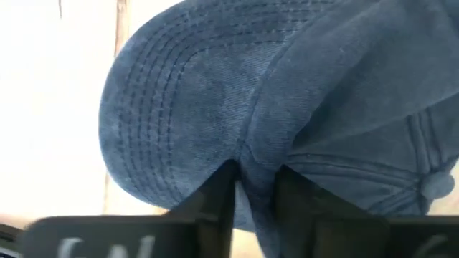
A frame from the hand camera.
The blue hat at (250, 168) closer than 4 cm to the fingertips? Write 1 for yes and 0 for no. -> 1
